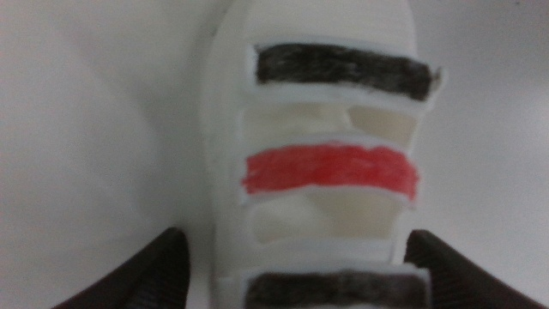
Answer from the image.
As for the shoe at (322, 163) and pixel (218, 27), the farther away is pixel (218, 27).
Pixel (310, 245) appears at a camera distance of 8 centimeters.
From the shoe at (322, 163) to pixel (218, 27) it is 6 centimeters.
